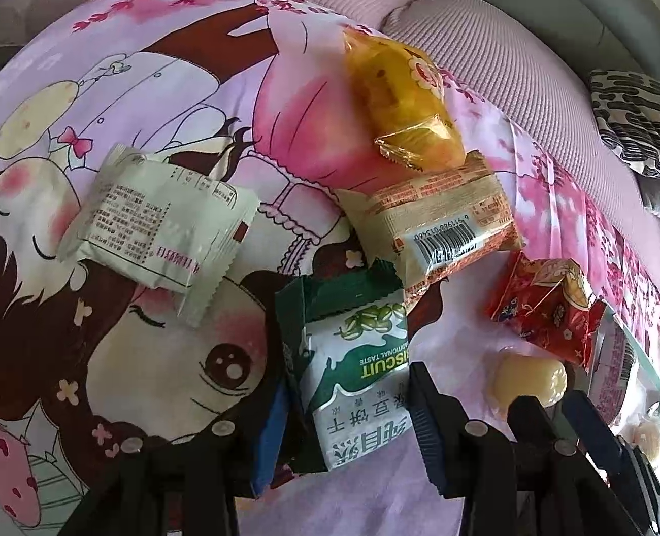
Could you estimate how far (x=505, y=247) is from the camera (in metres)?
0.165

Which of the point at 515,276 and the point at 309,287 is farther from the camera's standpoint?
the point at 515,276

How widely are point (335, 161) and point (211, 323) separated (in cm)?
10.5

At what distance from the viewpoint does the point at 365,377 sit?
99 millimetres

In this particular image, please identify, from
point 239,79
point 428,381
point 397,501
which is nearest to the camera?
point 428,381

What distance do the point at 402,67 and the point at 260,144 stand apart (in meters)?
0.093

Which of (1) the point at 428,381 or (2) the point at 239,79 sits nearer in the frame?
(1) the point at 428,381

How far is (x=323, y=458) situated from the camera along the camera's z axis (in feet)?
0.326

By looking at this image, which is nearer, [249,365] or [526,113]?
[249,365]

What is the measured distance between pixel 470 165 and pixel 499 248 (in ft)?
0.171

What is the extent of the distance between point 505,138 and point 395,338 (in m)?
0.237

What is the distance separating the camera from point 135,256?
10.8cm

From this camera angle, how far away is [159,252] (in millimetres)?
111

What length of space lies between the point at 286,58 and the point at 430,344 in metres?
0.200

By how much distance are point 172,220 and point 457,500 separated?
0.654ft

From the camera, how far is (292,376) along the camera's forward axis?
10.0 cm

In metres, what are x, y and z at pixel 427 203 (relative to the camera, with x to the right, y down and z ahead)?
(0.046, -0.031, 0.141)

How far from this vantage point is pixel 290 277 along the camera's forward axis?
5.48 inches

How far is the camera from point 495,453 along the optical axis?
0.060 meters

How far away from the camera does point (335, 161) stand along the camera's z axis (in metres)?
0.164

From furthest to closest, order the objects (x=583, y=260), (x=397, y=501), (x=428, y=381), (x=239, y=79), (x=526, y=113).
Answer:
(x=526, y=113)
(x=583, y=260)
(x=239, y=79)
(x=397, y=501)
(x=428, y=381)

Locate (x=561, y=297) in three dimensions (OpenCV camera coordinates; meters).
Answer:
(0.127, 0.014, 0.137)

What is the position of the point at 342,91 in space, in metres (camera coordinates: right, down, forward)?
(0.007, -0.116, 0.180)
